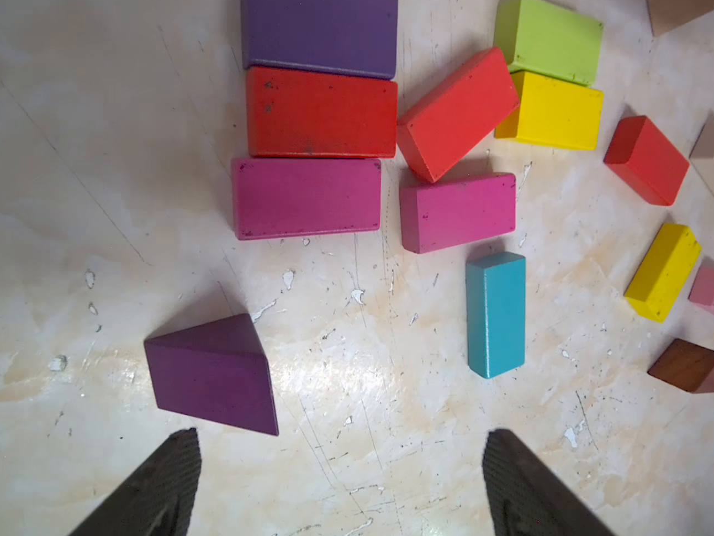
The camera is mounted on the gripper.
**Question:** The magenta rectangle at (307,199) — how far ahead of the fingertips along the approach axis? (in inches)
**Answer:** Around 3.0 in forward.

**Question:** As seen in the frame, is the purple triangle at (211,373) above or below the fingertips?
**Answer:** The purple triangle at (211,373) appears above the fingertips in the frame.

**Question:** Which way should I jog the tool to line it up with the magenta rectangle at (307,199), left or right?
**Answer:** The answer is left.

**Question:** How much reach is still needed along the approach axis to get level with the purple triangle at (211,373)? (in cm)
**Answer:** 3.7 cm in the pointing direction.

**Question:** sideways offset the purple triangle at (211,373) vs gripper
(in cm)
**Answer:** Looks like 4.5 cm to the left.

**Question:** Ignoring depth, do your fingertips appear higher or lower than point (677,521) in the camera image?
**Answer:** The fingertips are higher in the camera image.

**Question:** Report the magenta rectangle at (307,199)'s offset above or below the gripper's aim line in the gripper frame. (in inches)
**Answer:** It's 1.4 in up in the gripper's frame.

